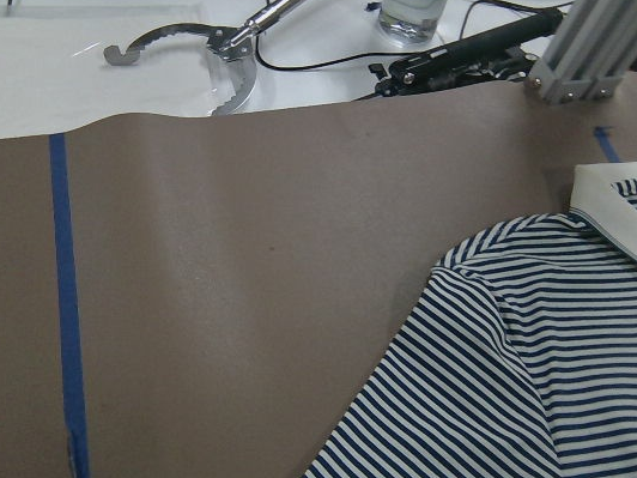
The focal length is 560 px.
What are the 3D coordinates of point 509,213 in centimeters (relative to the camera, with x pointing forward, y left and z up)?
(39.3, -13.2, 1.7)

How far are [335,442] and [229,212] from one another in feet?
0.509

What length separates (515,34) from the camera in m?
0.573

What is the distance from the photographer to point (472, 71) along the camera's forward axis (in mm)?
573

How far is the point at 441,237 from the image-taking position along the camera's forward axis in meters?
0.373

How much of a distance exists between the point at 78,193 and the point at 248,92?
0.241 metres

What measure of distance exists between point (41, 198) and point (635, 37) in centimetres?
42.9

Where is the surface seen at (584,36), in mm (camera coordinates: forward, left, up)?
(405, -189, 144)

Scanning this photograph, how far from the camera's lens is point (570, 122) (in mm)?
451

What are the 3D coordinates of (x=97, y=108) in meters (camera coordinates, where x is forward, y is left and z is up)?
(0.523, 0.210, 0.124)

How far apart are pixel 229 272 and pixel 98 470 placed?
0.126 metres

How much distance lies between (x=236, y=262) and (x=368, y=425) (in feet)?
0.398

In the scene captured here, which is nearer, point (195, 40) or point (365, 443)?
point (365, 443)

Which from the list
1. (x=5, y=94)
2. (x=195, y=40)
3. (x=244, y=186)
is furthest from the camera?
(x=195, y=40)

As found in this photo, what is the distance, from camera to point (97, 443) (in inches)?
10.63

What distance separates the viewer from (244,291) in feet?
1.076

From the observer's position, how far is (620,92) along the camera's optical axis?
48.0cm

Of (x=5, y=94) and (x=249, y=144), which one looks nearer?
(x=249, y=144)

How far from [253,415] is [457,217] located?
192 millimetres

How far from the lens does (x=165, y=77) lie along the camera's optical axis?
559mm

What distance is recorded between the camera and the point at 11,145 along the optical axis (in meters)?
0.359

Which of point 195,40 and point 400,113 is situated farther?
point 195,40

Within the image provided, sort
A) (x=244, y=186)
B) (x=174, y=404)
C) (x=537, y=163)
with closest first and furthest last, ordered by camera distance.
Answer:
1. (x=174, y=404)
2. (x=244, y=186)
3. (x=537, y=163)
